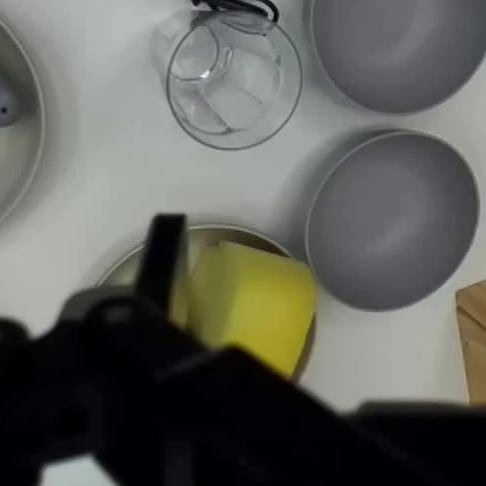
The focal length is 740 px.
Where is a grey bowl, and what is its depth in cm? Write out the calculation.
Position in the image: (391, 228)
Edge pixels: (342, 300), (443, 142)
Size in the image = √((443 - 342)² + (300 - 142)²) = 188 px
Real size ≈ 17.5 cm
Depth = focal length · real size / size in the image = 740 · 17.5 / 188 = 68.9 cm
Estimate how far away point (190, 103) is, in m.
0.635
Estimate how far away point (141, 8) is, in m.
0.601
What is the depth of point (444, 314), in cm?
78.4
